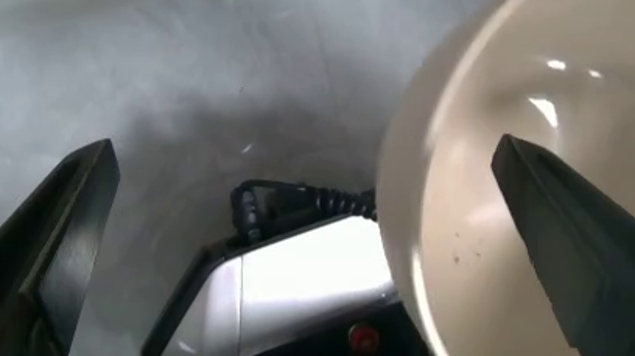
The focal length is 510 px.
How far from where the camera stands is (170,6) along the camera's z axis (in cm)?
61.4

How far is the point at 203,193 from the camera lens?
2.183ft

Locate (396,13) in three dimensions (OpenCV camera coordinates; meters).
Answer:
(0.107, -0.229, 0.711)

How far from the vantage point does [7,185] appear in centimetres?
58.6

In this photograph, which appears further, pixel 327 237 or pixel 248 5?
pixel 248 5

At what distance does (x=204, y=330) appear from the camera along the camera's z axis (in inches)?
17.85

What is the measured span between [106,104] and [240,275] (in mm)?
309

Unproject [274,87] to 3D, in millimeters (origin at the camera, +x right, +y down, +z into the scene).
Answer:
(-59, -121, 672)

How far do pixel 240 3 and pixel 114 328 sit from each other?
1.539 feet

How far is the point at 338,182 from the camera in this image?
721 mm

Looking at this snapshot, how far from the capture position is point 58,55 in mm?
579

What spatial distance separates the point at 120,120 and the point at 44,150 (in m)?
0.099

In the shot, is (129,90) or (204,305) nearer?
(204,305)

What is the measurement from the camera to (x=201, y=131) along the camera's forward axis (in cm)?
65.0

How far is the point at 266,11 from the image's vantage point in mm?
653

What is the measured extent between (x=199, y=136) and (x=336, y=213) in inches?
10.50

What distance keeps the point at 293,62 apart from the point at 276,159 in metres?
0.131

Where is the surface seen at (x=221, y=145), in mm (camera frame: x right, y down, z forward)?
(-128, -44, 662)

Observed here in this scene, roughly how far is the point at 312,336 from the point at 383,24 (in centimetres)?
43.9

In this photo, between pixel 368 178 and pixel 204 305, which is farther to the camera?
pixel 368 178

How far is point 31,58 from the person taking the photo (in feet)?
1.870
